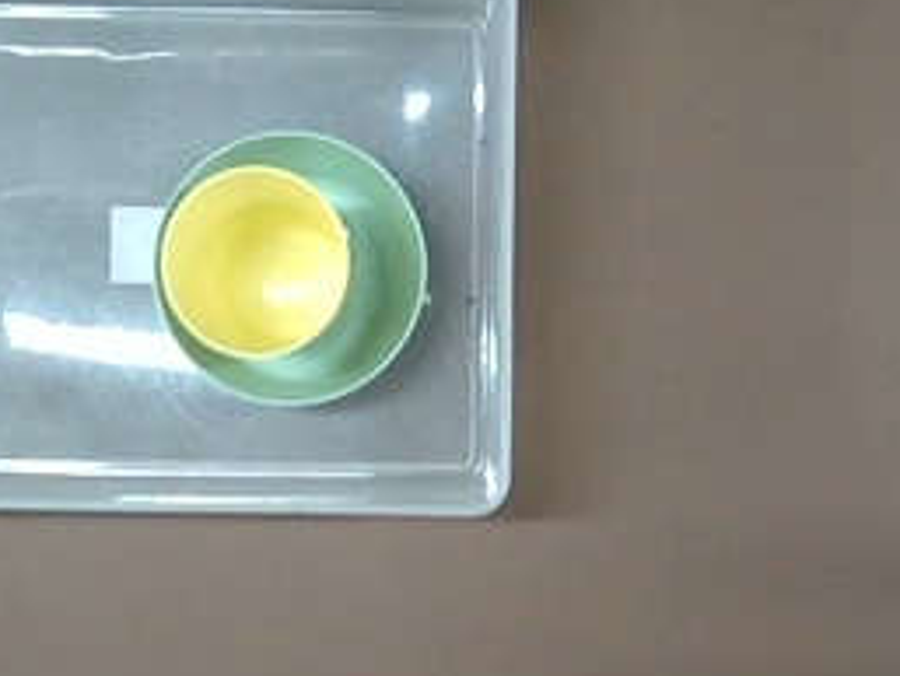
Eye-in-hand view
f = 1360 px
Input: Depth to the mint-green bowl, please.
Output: about 58.6 cm
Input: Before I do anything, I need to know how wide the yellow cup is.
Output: about 7.6 cm
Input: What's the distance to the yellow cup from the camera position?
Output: about 56.3 cm
